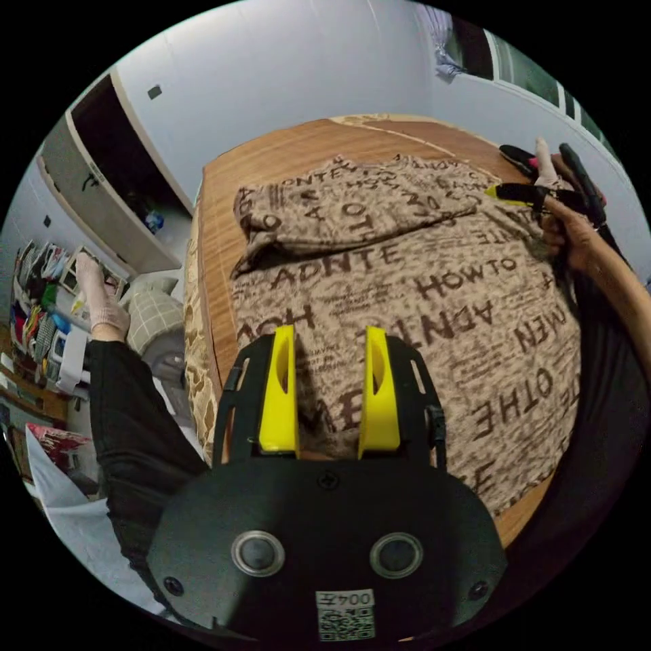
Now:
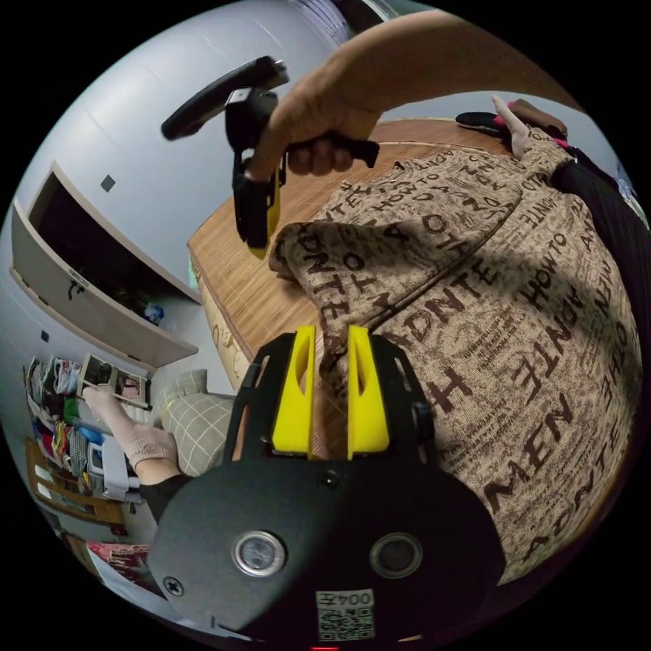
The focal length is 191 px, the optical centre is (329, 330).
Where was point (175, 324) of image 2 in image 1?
[170, 237]
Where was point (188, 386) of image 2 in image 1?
[157, 285]
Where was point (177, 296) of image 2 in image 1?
[180, 211]
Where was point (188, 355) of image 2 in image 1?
[171, 269]
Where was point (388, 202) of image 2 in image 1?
[362, 183]
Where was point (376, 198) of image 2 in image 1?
[356, 177]
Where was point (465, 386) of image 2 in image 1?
[312, 321]
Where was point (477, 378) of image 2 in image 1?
[325, 319]
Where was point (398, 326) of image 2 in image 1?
[293, 266]
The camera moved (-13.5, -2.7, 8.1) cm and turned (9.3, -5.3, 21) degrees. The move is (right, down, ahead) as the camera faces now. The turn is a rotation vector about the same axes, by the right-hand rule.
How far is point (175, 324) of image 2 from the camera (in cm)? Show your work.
Same point in image 1: (170, 237)
Lens distortion: too large to triangulate
Depth by eye ~ 199.7 cm
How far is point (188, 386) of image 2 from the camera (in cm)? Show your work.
Same point in image 1: (157, 285)
Lens distortion: too large to triangulate
Depth by eye ~ 49.4 cm
